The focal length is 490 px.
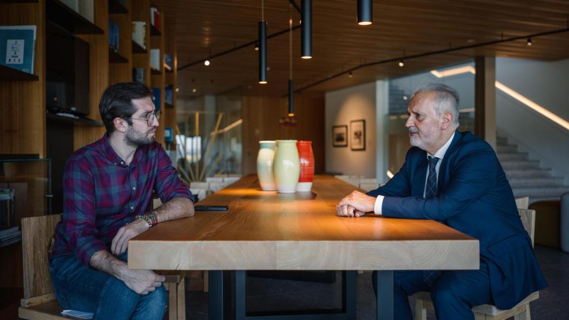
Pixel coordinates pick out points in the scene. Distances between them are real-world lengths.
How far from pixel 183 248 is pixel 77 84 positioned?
9.60 feet

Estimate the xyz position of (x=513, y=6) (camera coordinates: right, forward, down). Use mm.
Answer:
(2812, 5984, -1883)

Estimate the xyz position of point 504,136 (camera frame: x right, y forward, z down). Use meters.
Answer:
(4.91, 10.85, -0.53)

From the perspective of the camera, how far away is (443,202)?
5.58 ft

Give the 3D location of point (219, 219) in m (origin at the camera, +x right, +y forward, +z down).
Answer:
(-0.22, 1.68, 0.20)

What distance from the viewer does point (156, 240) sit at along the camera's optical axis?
1.24m

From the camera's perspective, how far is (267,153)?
9.21 feet

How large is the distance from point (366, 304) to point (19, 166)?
7.86 feet

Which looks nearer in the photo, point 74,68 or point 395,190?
point 395,190

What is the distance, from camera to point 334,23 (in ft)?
21.5

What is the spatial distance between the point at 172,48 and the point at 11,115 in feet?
14.0

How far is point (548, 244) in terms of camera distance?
5992 millimetres

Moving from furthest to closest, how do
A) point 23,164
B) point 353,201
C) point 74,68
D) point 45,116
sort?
point 74,68, point 45,116, point 23,164, point 353,201

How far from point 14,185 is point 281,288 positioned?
2.30 metres

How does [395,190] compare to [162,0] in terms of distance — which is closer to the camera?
[395,190]

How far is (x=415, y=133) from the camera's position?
204 cm

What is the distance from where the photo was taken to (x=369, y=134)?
12.4 m

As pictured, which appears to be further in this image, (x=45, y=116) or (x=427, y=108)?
(x=45, y=116)

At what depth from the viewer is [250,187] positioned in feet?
10.5

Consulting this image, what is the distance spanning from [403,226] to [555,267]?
415 cm

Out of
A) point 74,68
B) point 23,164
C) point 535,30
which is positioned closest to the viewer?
point 23,164

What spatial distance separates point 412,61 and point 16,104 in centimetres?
819

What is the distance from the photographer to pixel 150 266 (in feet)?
4.03
